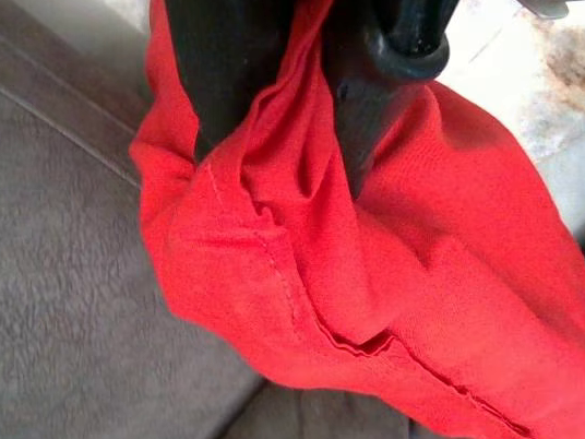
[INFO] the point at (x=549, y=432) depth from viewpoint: 13.9 cm.
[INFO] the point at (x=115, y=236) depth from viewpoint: 20.7 cm.
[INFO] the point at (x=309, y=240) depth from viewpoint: 6.5 cm.
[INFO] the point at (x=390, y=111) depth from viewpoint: 6.4 cm.
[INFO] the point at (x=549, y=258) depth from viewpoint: 13.8 cm.
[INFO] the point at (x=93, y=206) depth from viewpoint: 20.3 cm.
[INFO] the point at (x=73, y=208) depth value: 19.7 cm.
